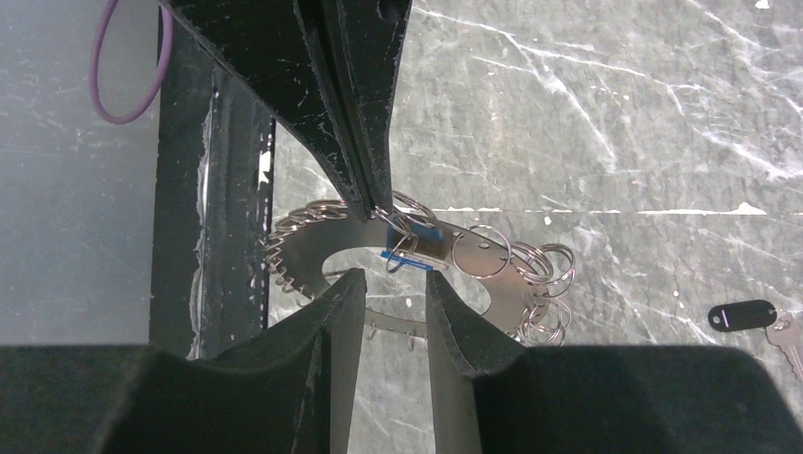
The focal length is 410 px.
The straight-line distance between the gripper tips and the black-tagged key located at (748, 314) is 34.4 cm.
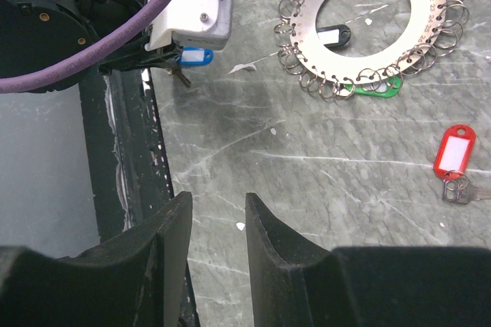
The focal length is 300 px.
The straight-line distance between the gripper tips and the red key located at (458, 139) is 22.8 cm.
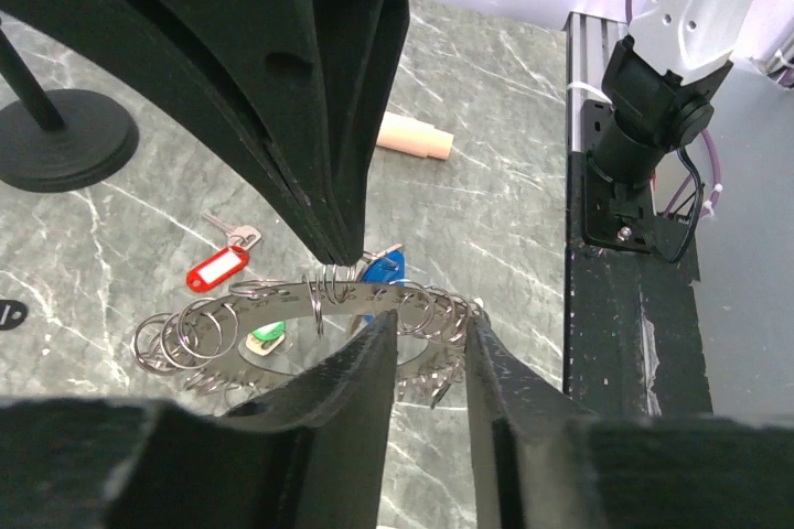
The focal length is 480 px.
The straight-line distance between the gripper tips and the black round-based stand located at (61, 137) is 41.7 cm.
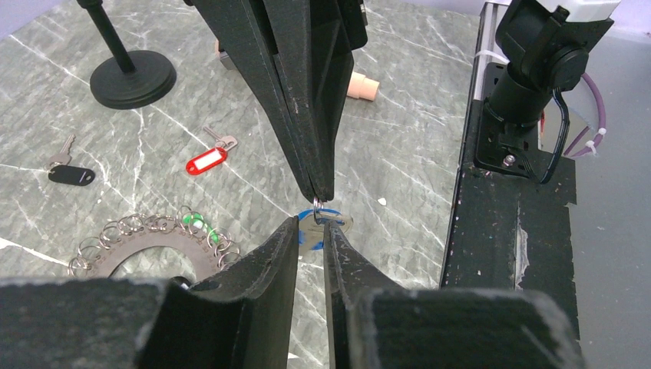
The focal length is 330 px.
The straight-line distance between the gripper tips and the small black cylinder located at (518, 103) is 34.8 cm.
